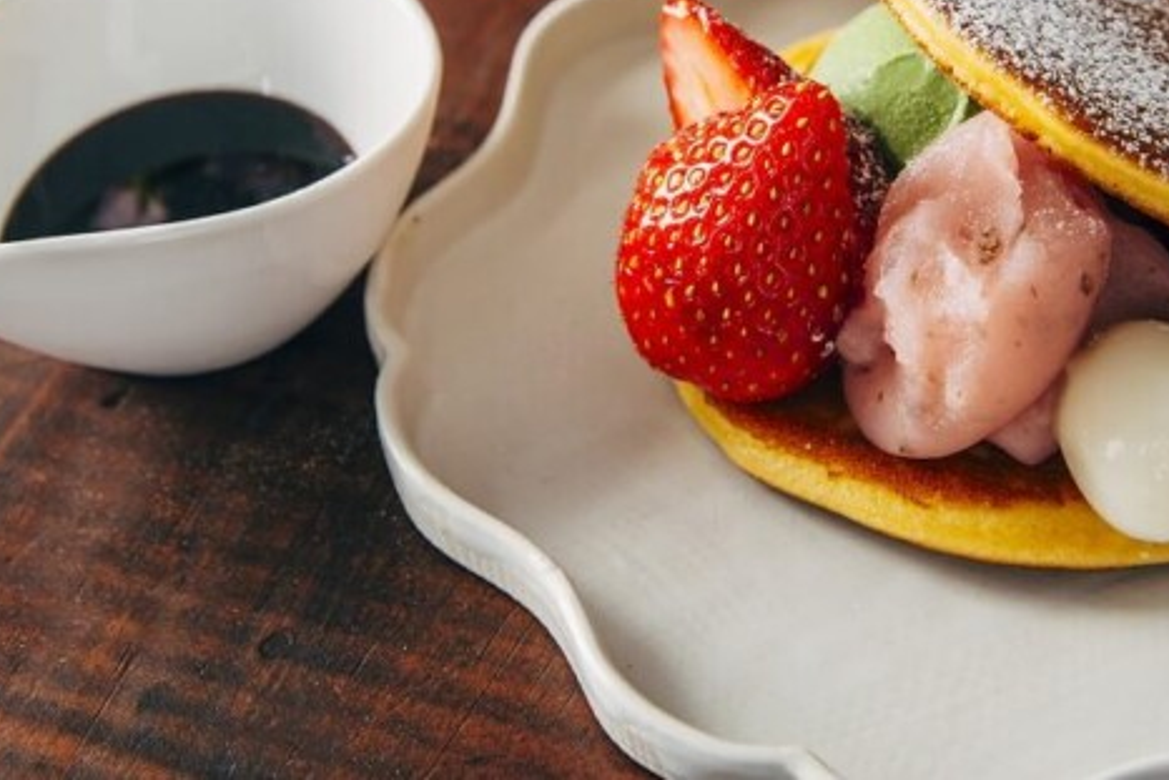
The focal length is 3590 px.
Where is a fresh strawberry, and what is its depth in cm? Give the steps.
Pixel: (748, 242)
Edge pixels: (691, 379), (819, 84)
Span in pixels = √((819 − 691)² + (379 − 84)²) = 322 px
Real span ≈ 4.0 cm
Depth = focal length × real span ÷ span in pixels = 3590 × 4.0 ÷ 322 = 44.6 cm
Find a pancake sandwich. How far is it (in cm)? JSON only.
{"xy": [1037, 237], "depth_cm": 44.2}
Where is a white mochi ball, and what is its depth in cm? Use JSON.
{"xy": [1157, 432], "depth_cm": 43.9}
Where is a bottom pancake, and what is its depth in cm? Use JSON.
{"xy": [1042, 492], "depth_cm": 44.8}
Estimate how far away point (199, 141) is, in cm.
48.7
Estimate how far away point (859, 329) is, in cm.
45.3
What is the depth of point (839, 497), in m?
0.450
